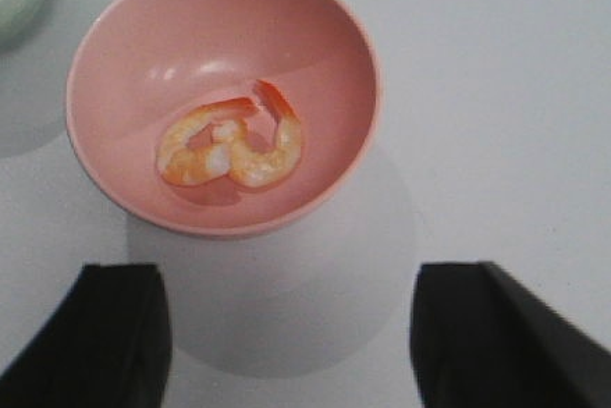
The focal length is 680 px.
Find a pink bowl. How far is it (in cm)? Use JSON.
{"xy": [205, 28], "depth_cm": 34.0}
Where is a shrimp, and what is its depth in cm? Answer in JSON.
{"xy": [184, 166], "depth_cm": 32.0}
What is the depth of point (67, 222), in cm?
33.1
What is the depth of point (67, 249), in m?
0.32
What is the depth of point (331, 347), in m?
0.30
